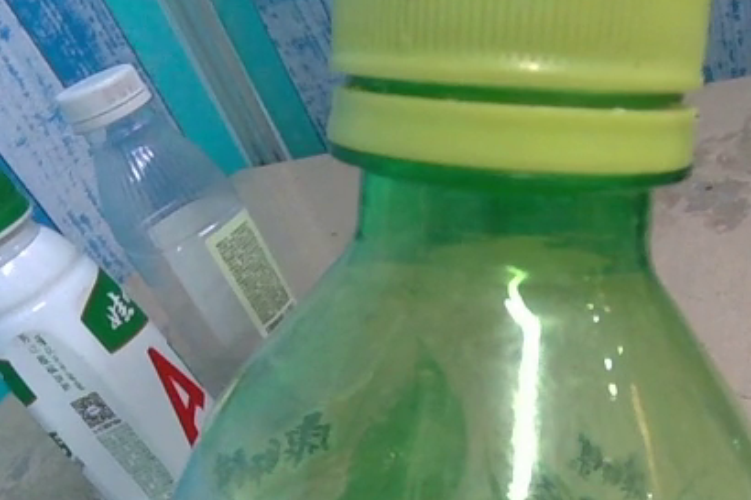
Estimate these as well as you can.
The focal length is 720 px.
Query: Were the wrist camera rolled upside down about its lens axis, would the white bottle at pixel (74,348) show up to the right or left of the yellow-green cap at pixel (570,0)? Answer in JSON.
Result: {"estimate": "right"}
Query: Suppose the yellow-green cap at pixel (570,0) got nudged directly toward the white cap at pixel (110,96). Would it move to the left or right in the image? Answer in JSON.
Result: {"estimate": "left"}
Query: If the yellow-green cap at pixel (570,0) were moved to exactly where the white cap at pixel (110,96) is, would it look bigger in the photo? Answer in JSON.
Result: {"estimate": "no"}
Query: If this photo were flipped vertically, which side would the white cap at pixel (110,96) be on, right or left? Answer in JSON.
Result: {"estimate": "left"}
